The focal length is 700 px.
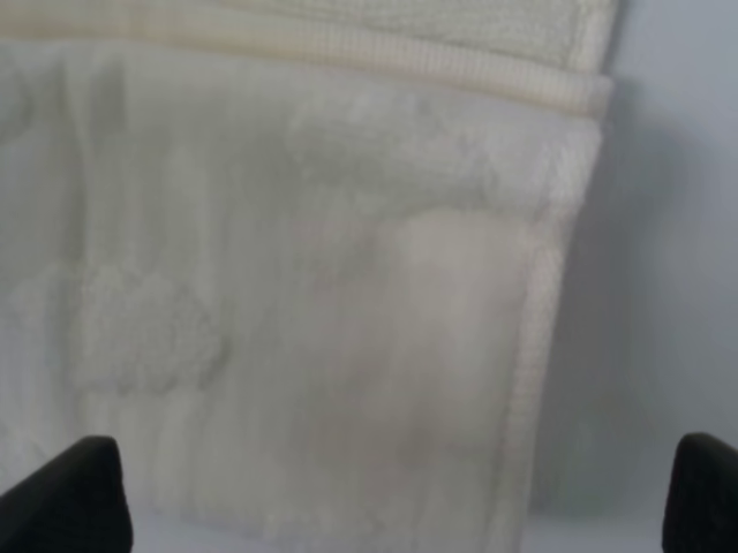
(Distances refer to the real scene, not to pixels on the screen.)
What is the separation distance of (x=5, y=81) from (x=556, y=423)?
0.492 feet

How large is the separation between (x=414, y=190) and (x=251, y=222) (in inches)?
1.48

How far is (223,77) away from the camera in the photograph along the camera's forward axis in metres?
0.15

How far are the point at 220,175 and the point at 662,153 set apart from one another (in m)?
0.10

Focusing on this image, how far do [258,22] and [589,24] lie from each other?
68mm

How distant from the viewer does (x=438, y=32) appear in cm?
14.8

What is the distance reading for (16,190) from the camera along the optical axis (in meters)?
0.17

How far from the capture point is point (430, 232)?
153mm

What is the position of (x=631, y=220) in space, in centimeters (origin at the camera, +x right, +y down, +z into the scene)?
(5.7, -1.3, 15.7)

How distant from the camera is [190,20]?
151 millimetres

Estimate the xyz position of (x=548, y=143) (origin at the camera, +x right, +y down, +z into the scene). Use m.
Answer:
(0.034, -0.027, 0.137)

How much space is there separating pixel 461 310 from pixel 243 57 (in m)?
0.07

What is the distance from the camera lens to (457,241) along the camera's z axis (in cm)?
15.2

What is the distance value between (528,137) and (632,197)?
0.03 meters

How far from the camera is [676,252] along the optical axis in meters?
0.16

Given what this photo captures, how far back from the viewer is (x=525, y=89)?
0.14 meters

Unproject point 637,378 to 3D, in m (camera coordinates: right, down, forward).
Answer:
(0.064, 0.024, 0.172)

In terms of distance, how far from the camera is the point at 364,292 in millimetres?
159
